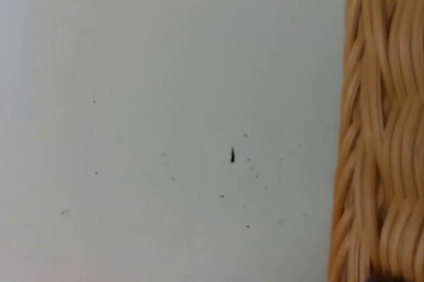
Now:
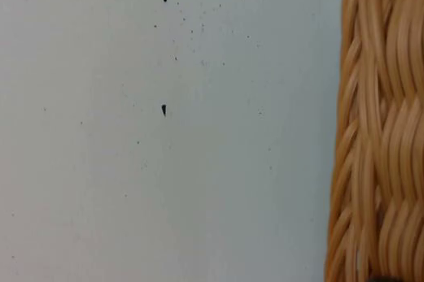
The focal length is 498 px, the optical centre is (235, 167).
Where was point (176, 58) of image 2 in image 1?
[249, 228]
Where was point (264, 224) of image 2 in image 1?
out of view
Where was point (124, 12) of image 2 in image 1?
[183, 190]
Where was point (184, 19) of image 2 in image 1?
[256, 176]
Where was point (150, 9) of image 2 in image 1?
[214, 176]
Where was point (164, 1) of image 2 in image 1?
[231, 161]
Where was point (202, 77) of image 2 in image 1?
[282, 242]
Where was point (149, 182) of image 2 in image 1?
out of view
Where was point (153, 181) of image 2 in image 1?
out of view
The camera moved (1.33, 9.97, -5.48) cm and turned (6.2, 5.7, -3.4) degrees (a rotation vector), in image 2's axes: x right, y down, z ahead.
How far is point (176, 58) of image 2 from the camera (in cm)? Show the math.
Same point in image 1: (249, 228)
Lens distortion: small
Corrected for the turn = (249, 228) rotated by (-6.2, -5.7, 3.4) degrees = (194, 283)
Parallax in y = 283 − 58 = 225 px
Pixels from centre = 283 − 167 = 116 px
Depth = (focal length × move down − pixels from centre × move ahead) ÷ parallax = (498 × 9.97 − 116 × (-5.48)) ÷ 225 = (4965.06 − (-635.68)) ÷ 225 = 5600.74 ÷ 225 = 24.9 cm
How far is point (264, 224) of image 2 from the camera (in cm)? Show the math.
Same point in image 1: out of view, so can't triangulate
Estimated depth ≈ 27.4 cm
